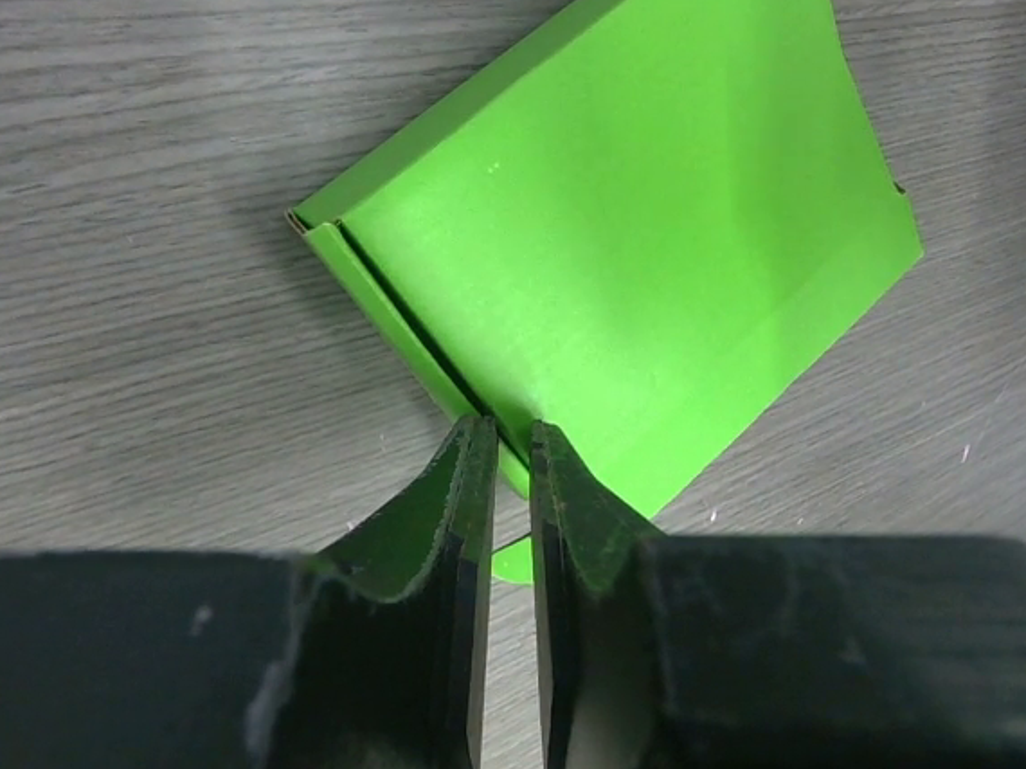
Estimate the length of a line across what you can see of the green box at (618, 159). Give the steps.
Real size ≈ 10.5 cm
Endpoints: (527, 37), (785, 384)
Apparent size = √((785 - 527)² + (384 - 37)²) = 432 px
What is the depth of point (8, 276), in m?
0.123
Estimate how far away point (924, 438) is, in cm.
29.8
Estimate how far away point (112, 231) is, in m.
0.129
